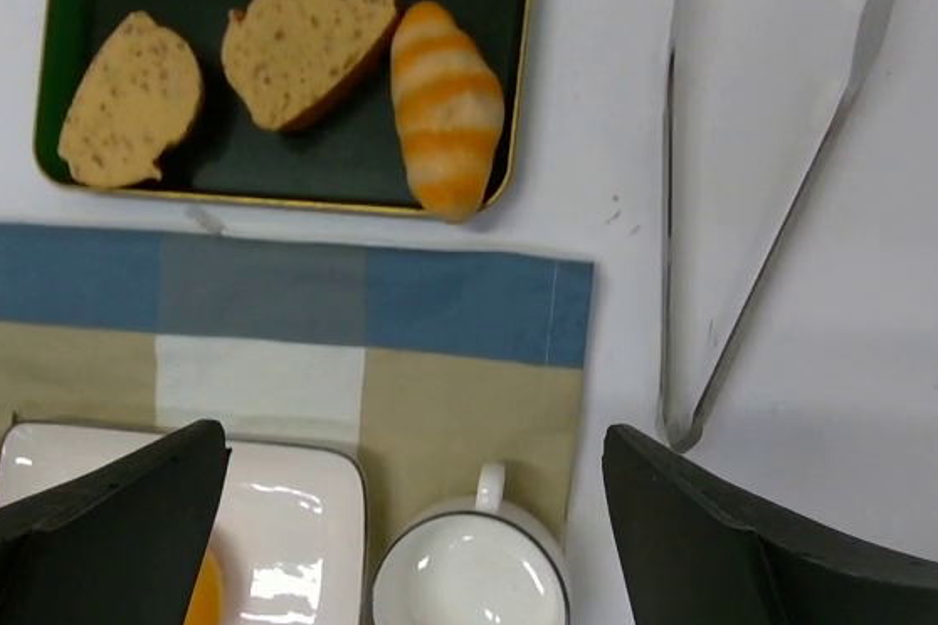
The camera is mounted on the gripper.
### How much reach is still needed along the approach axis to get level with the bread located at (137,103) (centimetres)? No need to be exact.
30 centimeters

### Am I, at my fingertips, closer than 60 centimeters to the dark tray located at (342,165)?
yes

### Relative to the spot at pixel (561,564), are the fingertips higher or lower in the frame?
higher

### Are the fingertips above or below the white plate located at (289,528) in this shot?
above

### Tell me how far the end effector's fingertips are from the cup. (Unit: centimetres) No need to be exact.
27 centimeters

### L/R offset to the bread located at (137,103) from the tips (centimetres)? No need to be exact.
left by 18 centimeters

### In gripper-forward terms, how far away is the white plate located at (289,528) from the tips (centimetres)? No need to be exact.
10 centimeters

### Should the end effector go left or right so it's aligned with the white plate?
left

